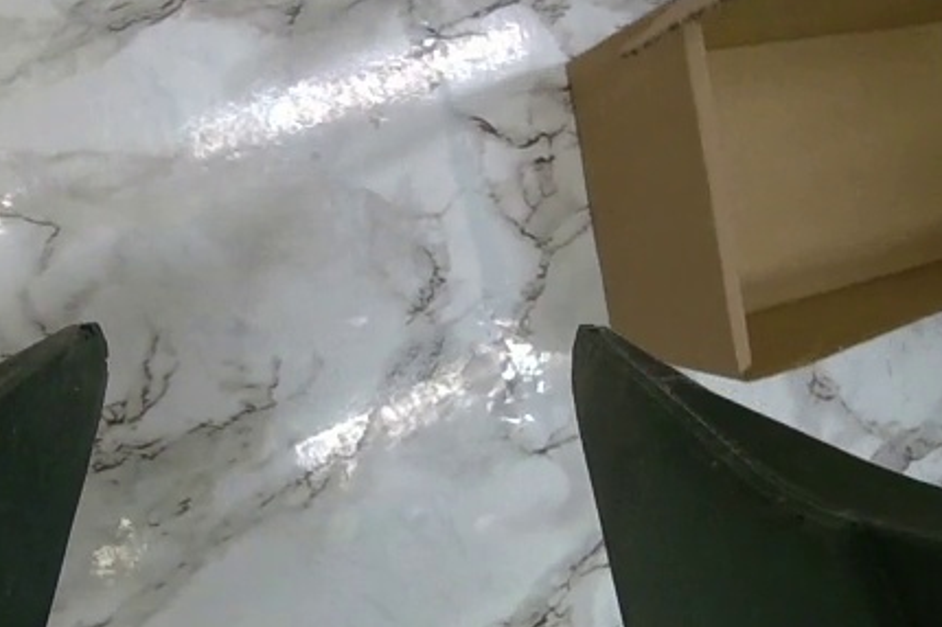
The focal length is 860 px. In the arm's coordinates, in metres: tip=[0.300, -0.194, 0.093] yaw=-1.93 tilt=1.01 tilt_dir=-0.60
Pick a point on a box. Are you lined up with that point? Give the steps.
Box: pixel (826, 139)
Spot straight below the gripper: (238, 337)
Error right in the picture: about 0.205 m
Error up in the picture: about 0.066 m
Picture right, in the arm's axes = (cos(yaw), sin(yaw)) = (cos(-1.93), sin(-1.93)) = (-0.352, -0.936)
Picture up, in the arm's axes = (-sin(yaw), cos(yaw)) = (0.936, -0.352)
Move = error right * picture right + error up * picture up = 0.205 * (-0.352, -0.936) + 0.066 * (0.936, -0.352) = (-0.010, -0.215) m
Target = tip + move = (0.300, -0.194) + (-0.010, -0.215) = (0.290, -0.409) m
Distance to move = sqrt((-0.010)^2 + (-0.215)^2) = 0.215 m
Lined up (within 0.02 m)? 0.215 >= 0.02, so no
